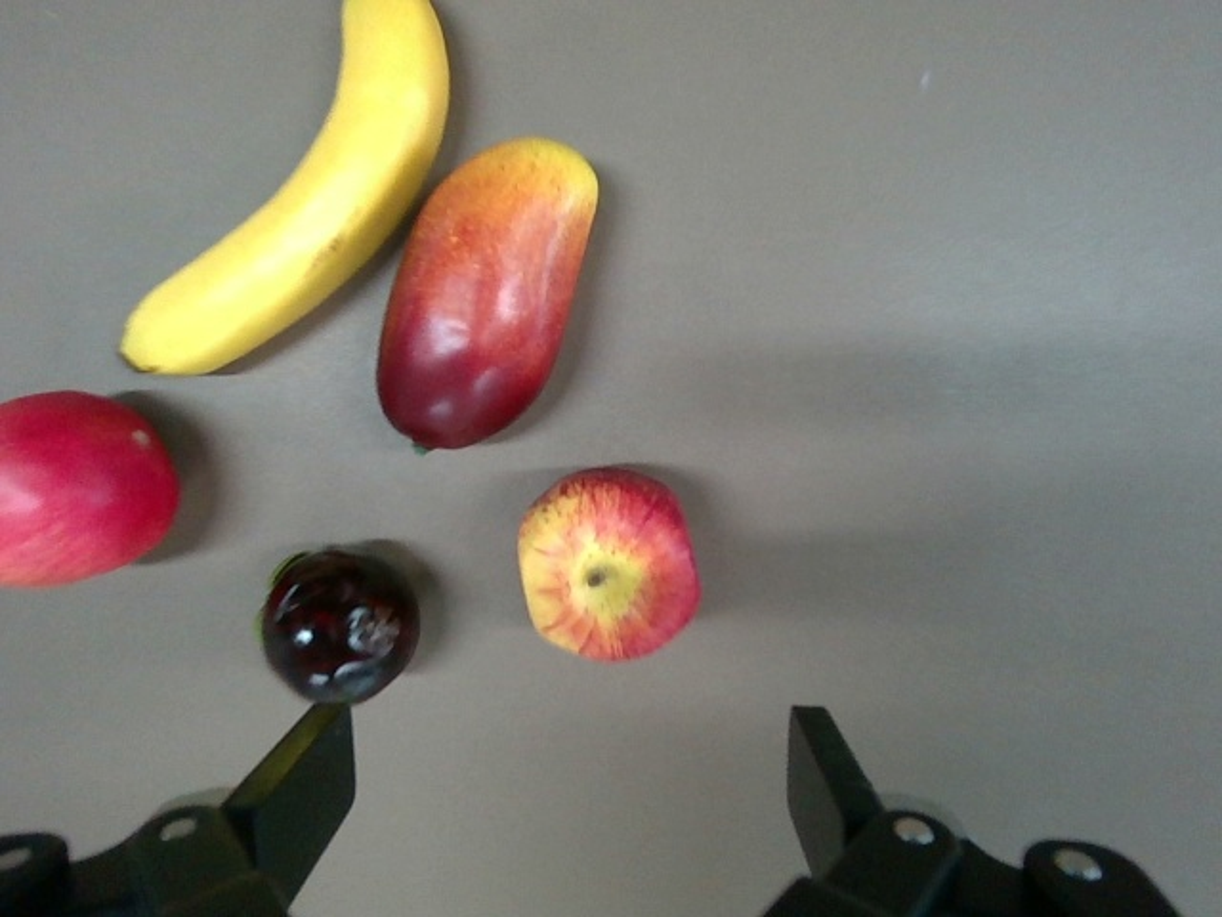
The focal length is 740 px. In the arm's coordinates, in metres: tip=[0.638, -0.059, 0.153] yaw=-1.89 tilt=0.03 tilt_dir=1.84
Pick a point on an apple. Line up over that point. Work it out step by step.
Apple: pixel (604, 543)
Spot straight below the gripper: (595, 614)
Offset right in the image ~ 0.004 m
Offset up in the image ~ 0.026 m
Image right, in the arm's axes = (cos(yaw), sin(yaw)) = (cos(-1.89), sin(-1.89)) = (-0.314, -0.949)
Image up, in the arm's axes = (-sin(yaw), cos(yaw)) = (0.949, -0.314)
Move = offset right * image right + offset up * image up = 0.004 * (-0.314, -0.949) + 0.026 * (0.949, -0.314) = (0.023, -0.012) m
Target = tip + move = (0.638, -0.059) + (0.023, -0.012) = (0.661, -0.071) m
Distance to move = sqrt(0.023**2 + (-0.012)**2) = 0.026 m
Lined up before the move (within 0.02 m)? 0.026 >= 0.02, so no
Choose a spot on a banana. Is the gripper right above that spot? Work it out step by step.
Banana: pixel (358, 180)
Spot straight below the gripper: (595, 614)
Offset right in the image ~ -0.084 m
Offset up in the image ~ 0.156 m
Image right, in the arm's axes = (cos(yaw), sin(yaw)) = (cos(-1.89), sin(-1.89)) = (-0.314, -0.949)
Image up, in the arm's axes = (-sin(yaw), cos(yaw)) = (0.949, -0.314)
Move = offset right * image right + offset up * image up = -0.084 * (-0.314, -0.949) + 0.156 * (0.949, -0.314) = (0.174, 0.031) m
Target = tip + move = (0.638, -0.059) + (0.174, 0.031) = (0.812, -0.028) m
Distance to move = sqrt(0.174**2 + 0.031**2) = 0.177 m
Lined up (within 0.02 m)? 0.177 >= 0.02, so no
